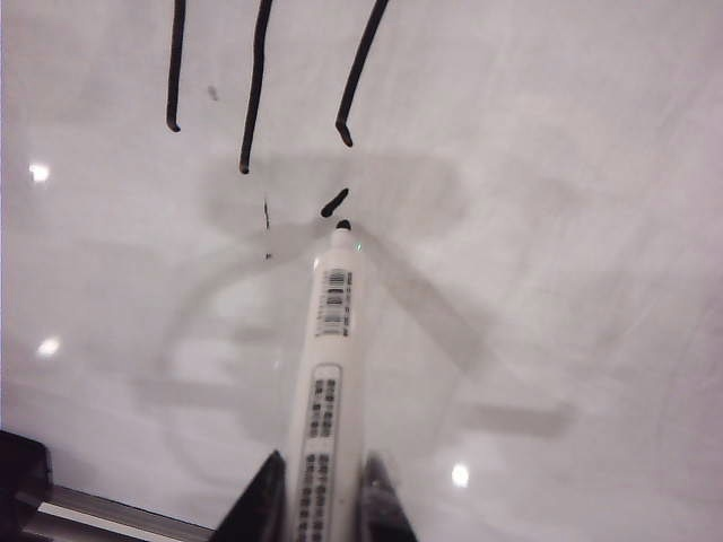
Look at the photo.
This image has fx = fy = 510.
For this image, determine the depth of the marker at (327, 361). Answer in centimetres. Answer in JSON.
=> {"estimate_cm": 10.7}
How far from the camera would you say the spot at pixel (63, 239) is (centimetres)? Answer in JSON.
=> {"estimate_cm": 18.5}
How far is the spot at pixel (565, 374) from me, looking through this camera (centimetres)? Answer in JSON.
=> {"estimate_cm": 19.4}
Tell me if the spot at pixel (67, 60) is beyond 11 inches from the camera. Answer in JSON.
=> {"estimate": false}
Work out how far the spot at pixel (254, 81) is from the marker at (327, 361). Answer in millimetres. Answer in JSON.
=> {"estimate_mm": 85}
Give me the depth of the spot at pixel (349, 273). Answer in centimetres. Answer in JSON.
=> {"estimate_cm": 12.9}
